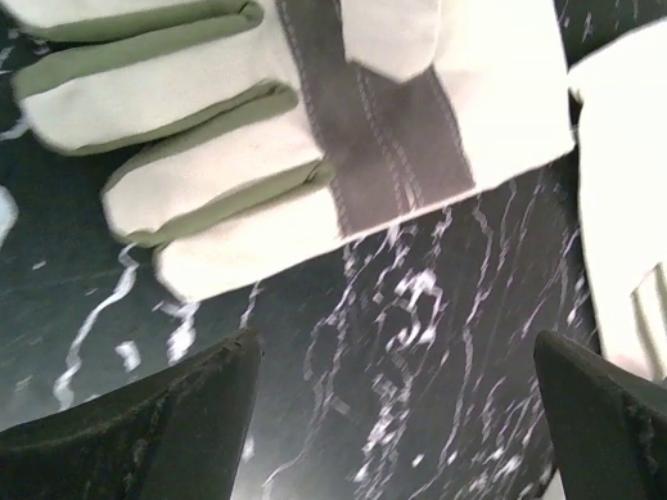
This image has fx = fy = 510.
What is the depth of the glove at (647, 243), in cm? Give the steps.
True size ≈ 25.4 cm
Opposite edges: (626, 35), (661, 376)
Apparent size = √((661 - 626)² + (376 - 35)²) = 343 px
Distance = focal length × true size / apparent size = 510 × 25.4 / 343 = 37.8 cm
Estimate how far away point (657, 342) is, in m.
0.389
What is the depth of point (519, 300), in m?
0.316
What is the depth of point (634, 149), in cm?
34.1
